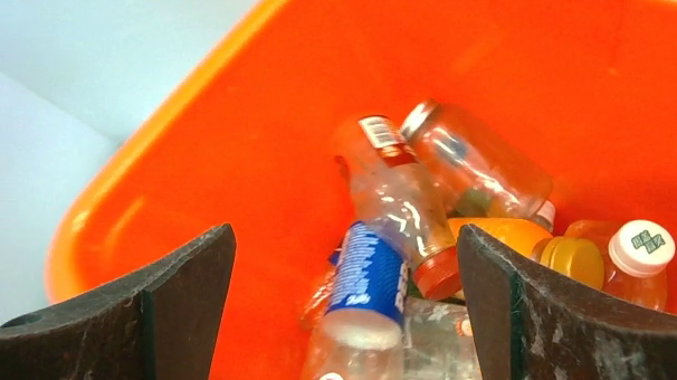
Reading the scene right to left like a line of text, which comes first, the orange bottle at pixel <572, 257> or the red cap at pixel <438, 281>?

the orange bottle

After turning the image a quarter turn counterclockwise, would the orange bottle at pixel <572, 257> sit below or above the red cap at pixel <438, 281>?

above

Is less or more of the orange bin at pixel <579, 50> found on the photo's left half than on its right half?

less

